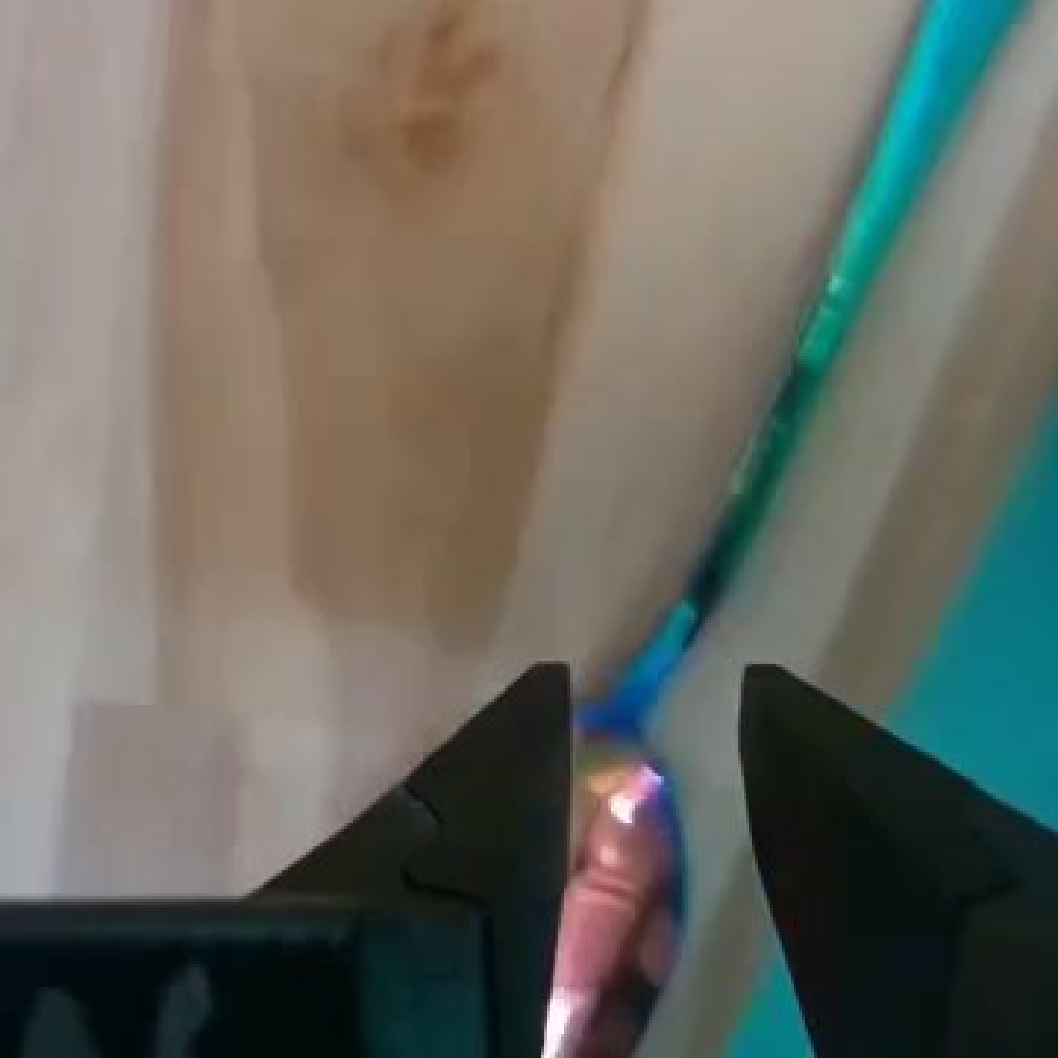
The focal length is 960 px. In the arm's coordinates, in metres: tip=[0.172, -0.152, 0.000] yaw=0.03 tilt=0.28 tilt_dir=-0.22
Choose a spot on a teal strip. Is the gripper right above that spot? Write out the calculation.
Teal strip: pixel (624, 809)
Going straight down, the gripper lands at: (631, 658)
Error right in the image ~ -0.001 m
Error up in the image ~ -0.024 m
Image right, in the arm's axes = (cos(yaw), sin(yaw)) = (cos(0.03), sin(0.03)) = (1.000, 0.030)
Image up, in the arm's axes = (-sin(yaw), cos(yaw)) = (-0.030, 1.000)
Move = error right * image right + error up * image up = -0.001 * (1.000, 0.030) + (-0.024) * (-0.030, 1.000) = (0.000, -0.024) m
New position = tip + move = (0.172, -0.152) + (0.000, -0.024) = (0.172, -0.176) m
Length of the move = sqrt(0.000**2 + (-0.024)**2) = 0.024 m
Lined up (within 0.02 m)? 0.024 >= 0.02, so no
